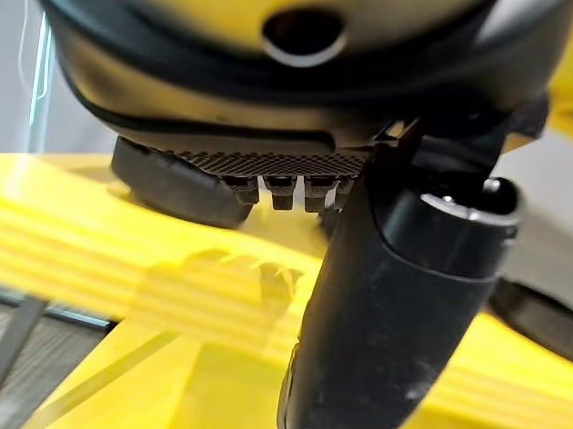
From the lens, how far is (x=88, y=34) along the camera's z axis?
46 millimetres

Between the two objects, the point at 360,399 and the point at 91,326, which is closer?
the point at 360,399

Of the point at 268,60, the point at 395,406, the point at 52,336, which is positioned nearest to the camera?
the point at 268,60

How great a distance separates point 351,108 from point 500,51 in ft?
0.083

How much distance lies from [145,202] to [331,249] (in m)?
0.224

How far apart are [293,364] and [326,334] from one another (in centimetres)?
2.8

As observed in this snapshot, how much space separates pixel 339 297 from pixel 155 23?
6.8 cm

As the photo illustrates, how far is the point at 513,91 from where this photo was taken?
5.0cm

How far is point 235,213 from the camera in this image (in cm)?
26.7

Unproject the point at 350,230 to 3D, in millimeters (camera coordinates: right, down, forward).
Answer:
(16, 4, 68)

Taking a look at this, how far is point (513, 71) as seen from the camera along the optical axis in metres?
0.048

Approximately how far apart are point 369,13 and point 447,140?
0.027 metres

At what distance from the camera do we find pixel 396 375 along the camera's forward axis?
0.069m

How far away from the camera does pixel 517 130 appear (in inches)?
2.15

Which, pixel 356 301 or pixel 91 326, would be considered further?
pixel 91 326

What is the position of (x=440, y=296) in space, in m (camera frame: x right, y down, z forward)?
(0.034, 0.018, 0.059)

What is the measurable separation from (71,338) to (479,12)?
1238 millimetres

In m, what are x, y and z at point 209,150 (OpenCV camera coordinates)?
(-0.019, -0.016, 0.070)

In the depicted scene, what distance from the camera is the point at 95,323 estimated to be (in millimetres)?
986

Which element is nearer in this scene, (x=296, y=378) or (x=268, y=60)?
(x=268, y=60)

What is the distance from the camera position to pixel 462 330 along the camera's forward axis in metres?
0.061

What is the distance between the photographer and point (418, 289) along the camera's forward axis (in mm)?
60

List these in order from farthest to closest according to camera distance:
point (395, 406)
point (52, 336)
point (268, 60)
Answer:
1. point (52, 336)
2. point (395, 406)
3. point (268, 60)
